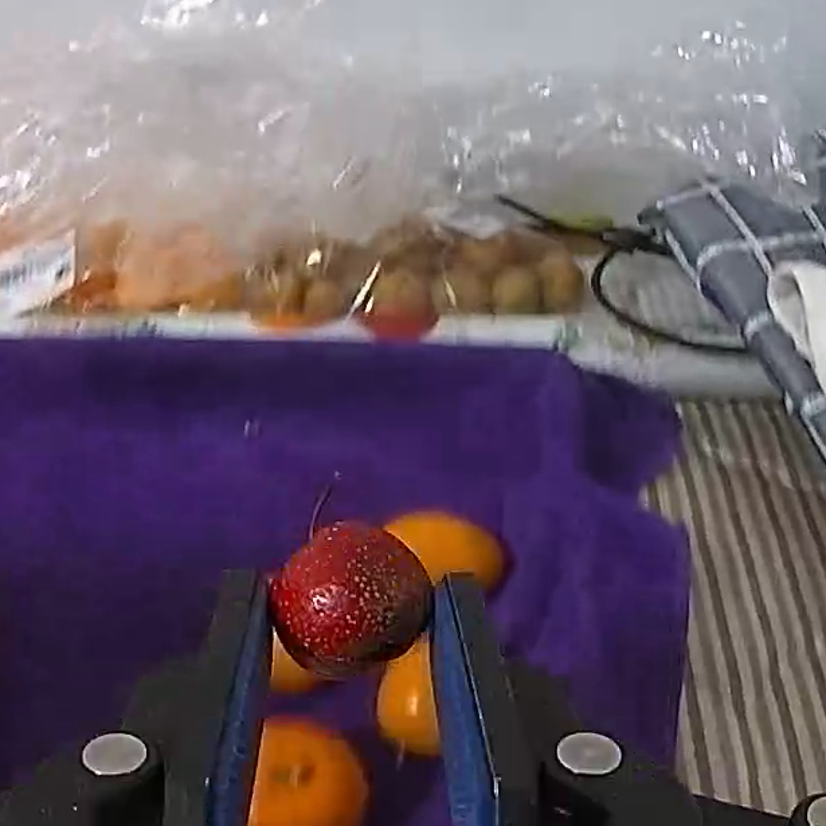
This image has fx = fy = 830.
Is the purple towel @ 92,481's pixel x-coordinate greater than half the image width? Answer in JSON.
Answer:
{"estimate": "no"}
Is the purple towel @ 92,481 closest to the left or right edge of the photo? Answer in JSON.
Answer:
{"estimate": "left"}
